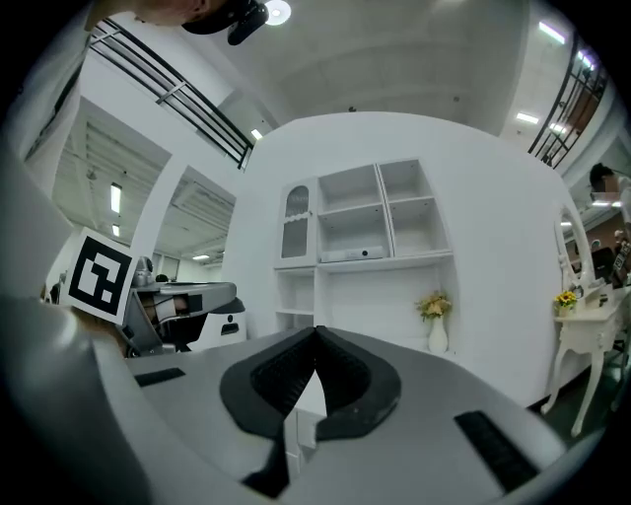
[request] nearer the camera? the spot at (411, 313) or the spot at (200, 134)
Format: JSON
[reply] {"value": "spot at (411, 313)"}
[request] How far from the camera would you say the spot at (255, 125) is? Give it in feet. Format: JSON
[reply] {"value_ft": 9.6}
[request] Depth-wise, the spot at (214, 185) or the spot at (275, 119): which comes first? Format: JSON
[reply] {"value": "spot at (214, 185)"}
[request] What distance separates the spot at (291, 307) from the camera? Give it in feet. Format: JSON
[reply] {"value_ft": 3.3}
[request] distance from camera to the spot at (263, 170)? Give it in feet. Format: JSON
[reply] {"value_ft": 5.8}
